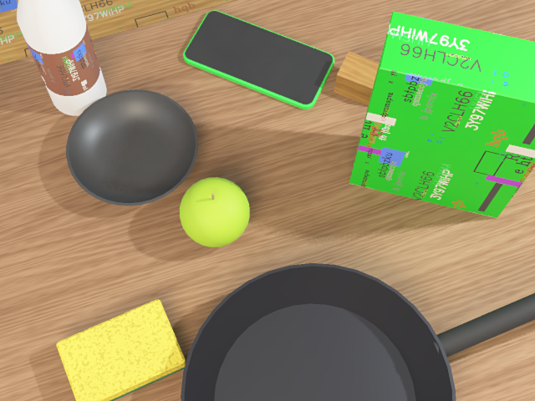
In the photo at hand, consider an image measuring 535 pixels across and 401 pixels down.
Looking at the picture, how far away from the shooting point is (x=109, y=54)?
0.877m

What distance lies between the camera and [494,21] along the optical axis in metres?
0.905

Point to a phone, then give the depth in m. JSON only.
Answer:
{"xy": [259, 59], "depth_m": 0.868}

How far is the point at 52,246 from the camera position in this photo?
2.566ft

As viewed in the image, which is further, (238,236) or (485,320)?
(238,236)

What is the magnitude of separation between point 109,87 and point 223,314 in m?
0.299

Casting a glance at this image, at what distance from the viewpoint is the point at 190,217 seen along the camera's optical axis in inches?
29.16

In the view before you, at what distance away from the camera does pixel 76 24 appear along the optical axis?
726 mm

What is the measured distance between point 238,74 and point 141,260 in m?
0.233

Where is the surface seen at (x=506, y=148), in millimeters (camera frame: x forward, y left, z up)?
(680, -208, 45)

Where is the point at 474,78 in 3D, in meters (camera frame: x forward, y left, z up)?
(0.619, -0.163, 0.097)

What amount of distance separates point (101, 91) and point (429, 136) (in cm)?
35.6

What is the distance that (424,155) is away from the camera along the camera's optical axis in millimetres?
727

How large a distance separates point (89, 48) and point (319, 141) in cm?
25.5

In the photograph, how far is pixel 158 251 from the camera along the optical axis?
78.2 cm

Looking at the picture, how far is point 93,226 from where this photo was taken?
2.598ft

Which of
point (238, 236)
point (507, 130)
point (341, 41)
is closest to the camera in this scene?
point (507, 130)

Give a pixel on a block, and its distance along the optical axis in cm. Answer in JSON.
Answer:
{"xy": [356, 78], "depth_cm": 83.0}

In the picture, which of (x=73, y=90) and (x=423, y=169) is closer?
(x=423, y=169)
